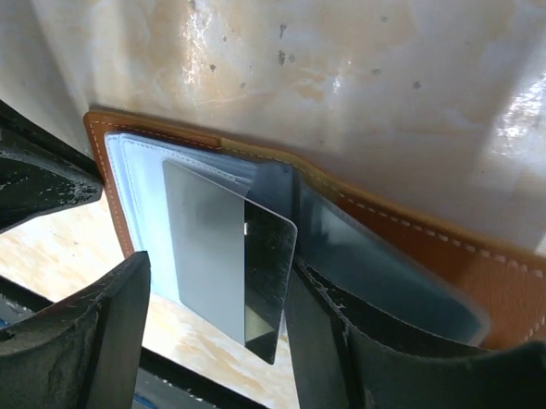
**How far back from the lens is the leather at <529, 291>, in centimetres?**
roughly 11.4 centimeters

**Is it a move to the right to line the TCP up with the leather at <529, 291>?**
yes

